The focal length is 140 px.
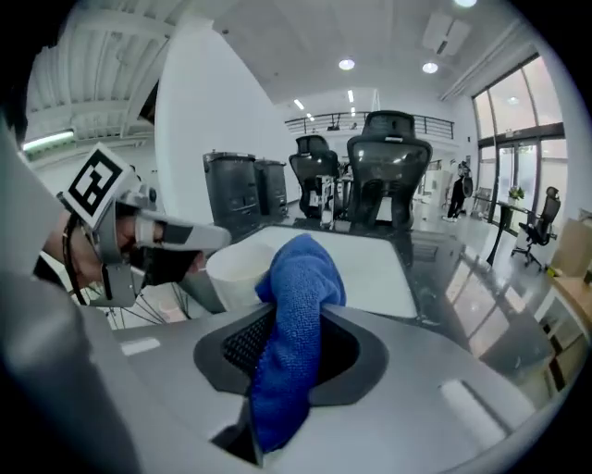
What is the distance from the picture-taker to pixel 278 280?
0.100 m

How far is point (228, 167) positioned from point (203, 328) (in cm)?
138.3

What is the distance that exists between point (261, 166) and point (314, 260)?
1945mm

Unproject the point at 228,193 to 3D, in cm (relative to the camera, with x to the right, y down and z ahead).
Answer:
(-61.4, -38.6, 119.2)

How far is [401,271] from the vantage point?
0.249 m

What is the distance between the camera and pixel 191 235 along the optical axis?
0.127 metres

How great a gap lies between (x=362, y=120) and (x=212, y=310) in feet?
20.675

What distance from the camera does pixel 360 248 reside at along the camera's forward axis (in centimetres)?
35.8

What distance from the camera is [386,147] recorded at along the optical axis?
62.0cm

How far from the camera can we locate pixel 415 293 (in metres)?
0.177

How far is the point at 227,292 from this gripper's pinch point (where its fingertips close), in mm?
59

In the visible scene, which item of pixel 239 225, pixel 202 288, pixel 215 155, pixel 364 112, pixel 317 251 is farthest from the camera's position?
pixel 364 112

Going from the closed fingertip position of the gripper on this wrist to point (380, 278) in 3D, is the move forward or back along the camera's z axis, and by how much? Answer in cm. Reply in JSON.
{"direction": "forward", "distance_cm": 13.6}

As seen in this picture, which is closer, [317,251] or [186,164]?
[317,251]

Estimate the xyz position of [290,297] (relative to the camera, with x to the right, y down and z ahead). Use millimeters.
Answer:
(-3, 43, 91)

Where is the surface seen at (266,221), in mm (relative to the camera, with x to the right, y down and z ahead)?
(-124, -56, 598)

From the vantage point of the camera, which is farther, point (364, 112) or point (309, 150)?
point (364, 112)

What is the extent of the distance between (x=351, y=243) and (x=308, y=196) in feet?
3.510

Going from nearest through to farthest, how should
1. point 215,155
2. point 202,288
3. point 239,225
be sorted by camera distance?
point 202,288
point 239,225
point 215,155

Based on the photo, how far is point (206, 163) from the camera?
104.4 cm

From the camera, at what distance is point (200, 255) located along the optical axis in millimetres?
164

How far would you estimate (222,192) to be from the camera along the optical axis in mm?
1143

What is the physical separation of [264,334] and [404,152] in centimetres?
95.8

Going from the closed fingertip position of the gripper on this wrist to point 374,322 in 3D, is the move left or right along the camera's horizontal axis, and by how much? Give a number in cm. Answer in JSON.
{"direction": "right", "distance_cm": 5.3}

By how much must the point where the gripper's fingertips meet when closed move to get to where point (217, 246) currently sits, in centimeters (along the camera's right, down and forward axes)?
(-8.5, -3.9, 4.7)

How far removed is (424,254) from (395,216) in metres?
0.634

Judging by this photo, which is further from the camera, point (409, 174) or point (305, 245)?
point (409, 174)
